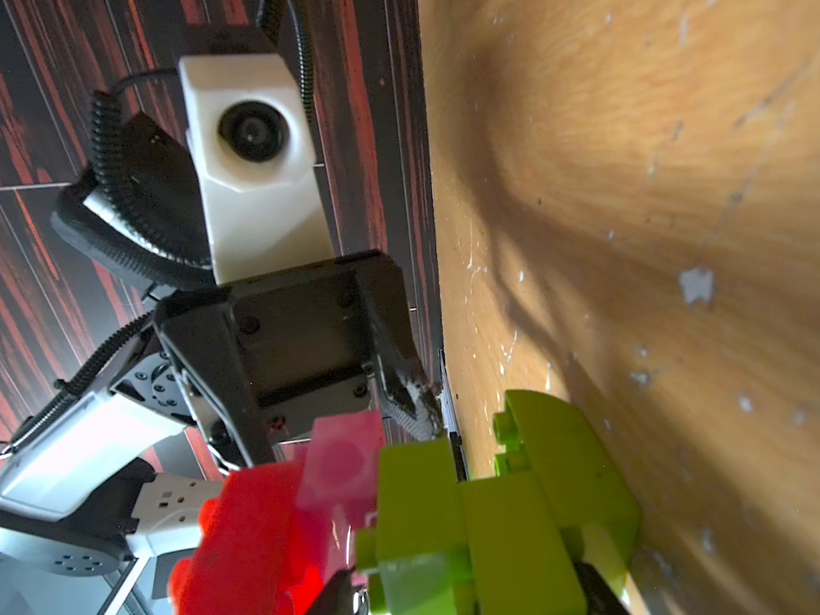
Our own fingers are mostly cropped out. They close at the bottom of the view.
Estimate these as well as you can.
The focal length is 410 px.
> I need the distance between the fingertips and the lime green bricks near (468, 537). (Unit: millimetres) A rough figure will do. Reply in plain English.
The lime green bricks near (468, 537) are 22 millimetres away.
